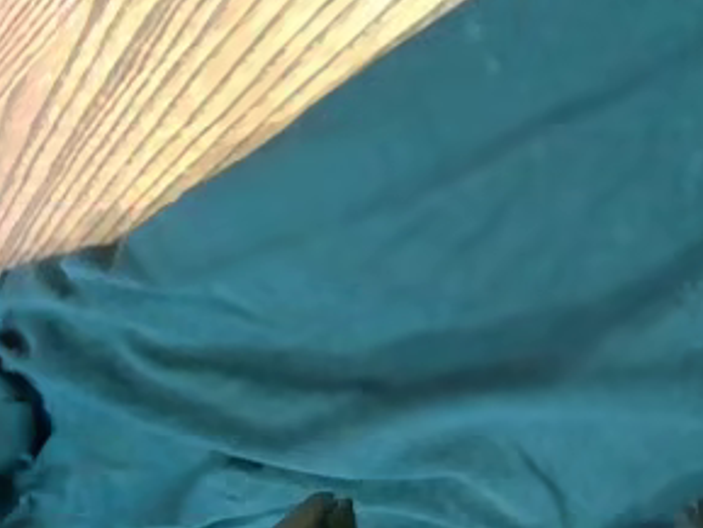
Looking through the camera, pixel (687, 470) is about 23.1 cm away.
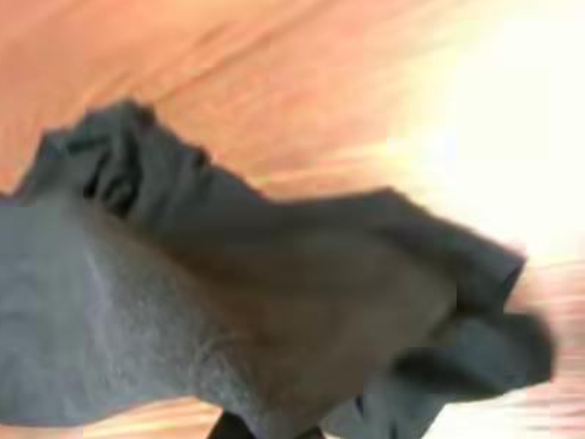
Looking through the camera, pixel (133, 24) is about 42.2 cm away.
